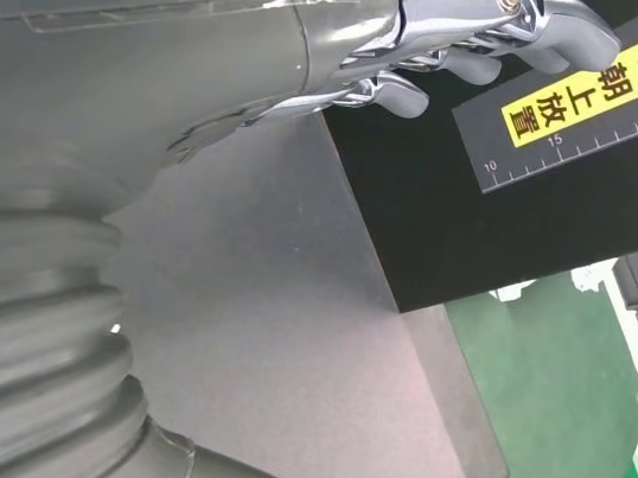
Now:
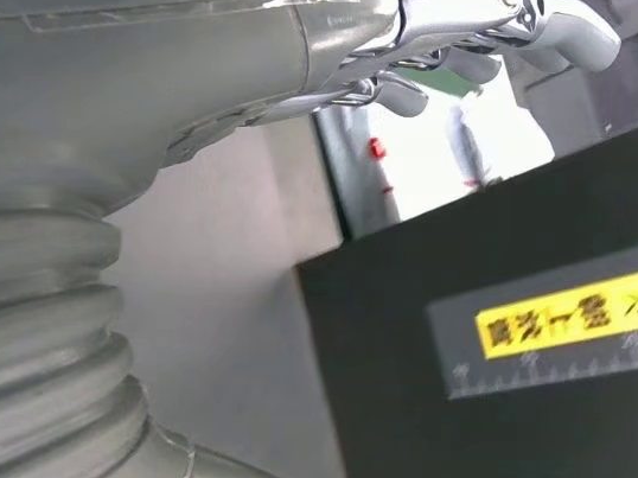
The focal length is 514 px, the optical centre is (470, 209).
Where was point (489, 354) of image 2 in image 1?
[517, 143]
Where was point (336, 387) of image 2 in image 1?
[373, 207]
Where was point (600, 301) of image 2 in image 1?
[620, 71]
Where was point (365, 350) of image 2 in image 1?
[397, 166]
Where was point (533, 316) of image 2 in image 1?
[556, 98]
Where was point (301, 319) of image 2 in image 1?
[332, 149]
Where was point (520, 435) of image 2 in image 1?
[551, 214]
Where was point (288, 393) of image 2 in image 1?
[330, 212]
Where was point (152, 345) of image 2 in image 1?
[201, 157]
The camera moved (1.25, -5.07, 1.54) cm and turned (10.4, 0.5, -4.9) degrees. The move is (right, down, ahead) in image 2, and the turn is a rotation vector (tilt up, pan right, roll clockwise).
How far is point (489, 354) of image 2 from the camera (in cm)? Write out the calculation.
Same point in image 1: (517, 143)
Lens distortion: small
Corrected for the turn = (517, 143) rotated by (-10.4, -0.5, 4.9) degrees = (514, 241)
Shift in y = 241 - 354 = -113 px
Pixels from centre = 241 - 209 = 32 px
Depth = (focal length · move down - pixels from centre · move ahead) / shift = (514 · (-5.07) - 32 · 1.54) / (-113) = (-2605.98 - 49.28) / (-113) = -2655.26 / (-113) = 23.5 cm
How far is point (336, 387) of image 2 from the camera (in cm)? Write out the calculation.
Same point in image 1: (373, 207)
Lens distortion: small
Corrected for the turn = (373, 207) rotated by (-10.4, -0.5, 4.9) degrees = (363, 293)
Shift in y = 293 - 387 = -94 px
Pixels from centre = 293 - 209 = 84 px
Depth = (focal length · move down - pixels from centre · move ahead) / shift = (514 · (-5.07) - 84 · 1.54) / (-94) = (-2605.98 - 129.36) / (-94) = -2735.34 / (-94) = 29.1 cm
